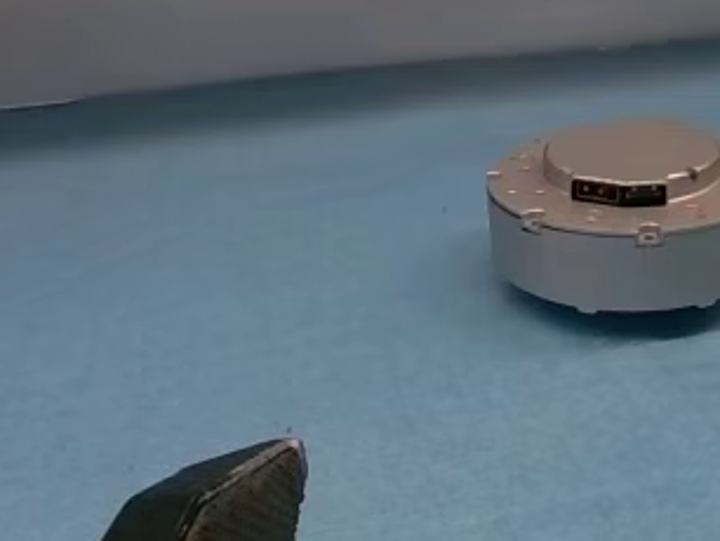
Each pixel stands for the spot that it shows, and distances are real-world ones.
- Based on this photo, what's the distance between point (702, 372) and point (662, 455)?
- around 3.9 centimeters
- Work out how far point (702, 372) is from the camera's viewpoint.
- around 25.1 centimeters
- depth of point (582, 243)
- around 26.6 centimeters
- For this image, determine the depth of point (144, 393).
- around 27.8 centimeters
